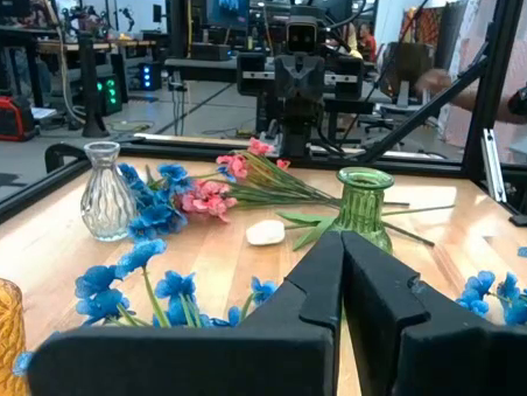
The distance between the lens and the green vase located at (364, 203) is 0.32 m.
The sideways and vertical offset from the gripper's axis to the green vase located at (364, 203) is 0.04 m right and 0.07 m down.
